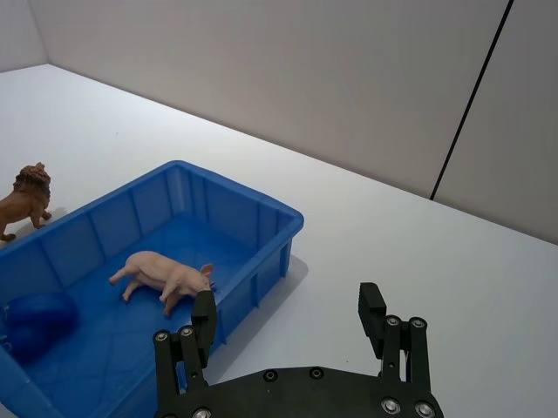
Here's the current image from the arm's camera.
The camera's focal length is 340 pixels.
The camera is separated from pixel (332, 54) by 18 in.
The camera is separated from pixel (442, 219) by 18 in.
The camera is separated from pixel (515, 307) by 14 in.
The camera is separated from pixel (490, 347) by 12 in.
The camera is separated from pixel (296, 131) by 22 in.
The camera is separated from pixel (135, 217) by 14 in.
